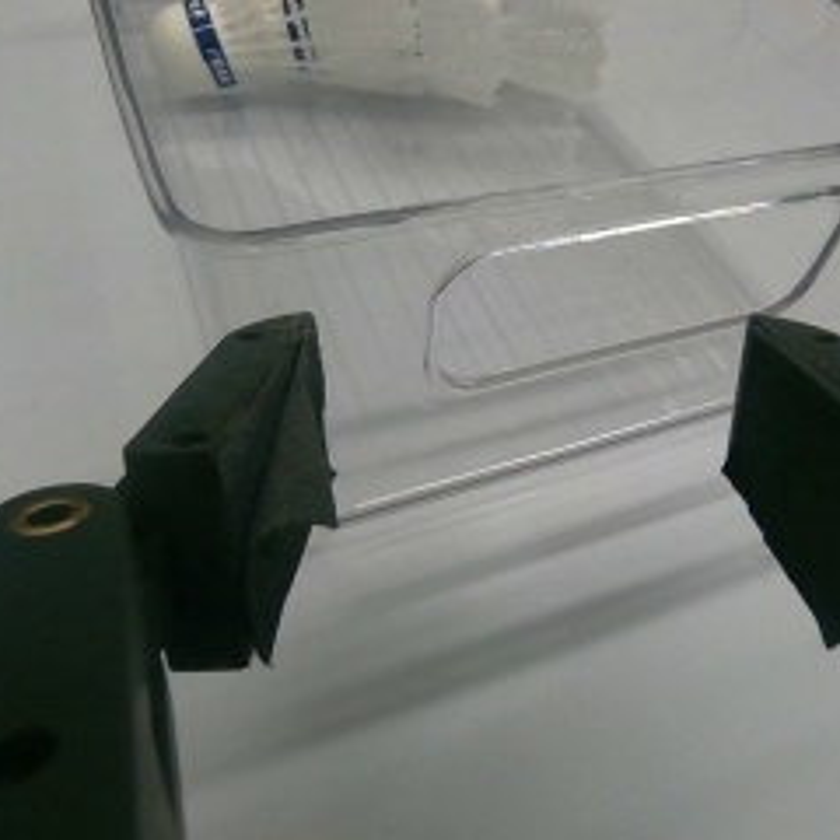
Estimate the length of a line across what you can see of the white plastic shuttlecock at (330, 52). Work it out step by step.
Actual span ≈ 15.6 cm
Endpoints: (152, 52), (603, 52)
Span in pixels = 603 - 152 = 451 px
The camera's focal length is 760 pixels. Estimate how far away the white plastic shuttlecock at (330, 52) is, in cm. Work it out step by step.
Depth = focal length × actual span / span in pixels = 760 × 15.6 / 451 = 26.3 cm
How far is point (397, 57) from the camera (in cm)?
25.8
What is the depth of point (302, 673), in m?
0.14
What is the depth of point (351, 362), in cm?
12.3
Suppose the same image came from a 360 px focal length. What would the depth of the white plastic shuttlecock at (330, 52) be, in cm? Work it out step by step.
Depth = focal length × actual span / span in pixels = 360 × 15.6 / 451 = 12.5 cm
